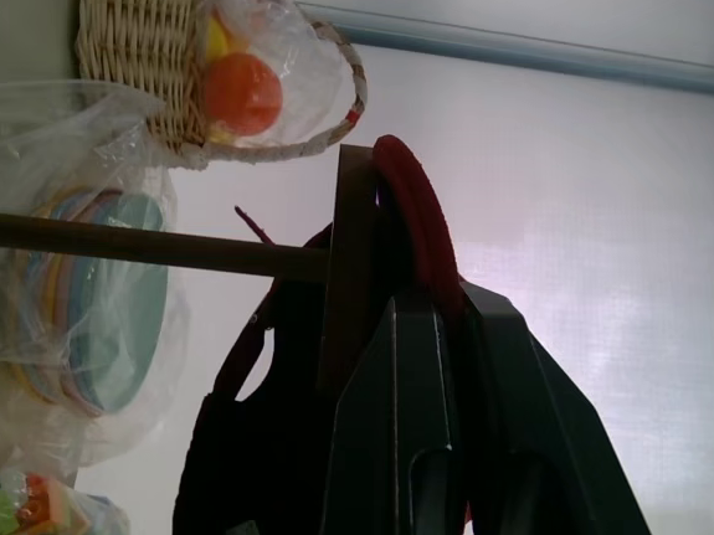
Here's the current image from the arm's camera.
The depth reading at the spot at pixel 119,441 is 44.8 centimetres.
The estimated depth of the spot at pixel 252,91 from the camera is 44.4 centimetres.
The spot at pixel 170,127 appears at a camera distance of 45.2 centimetres.
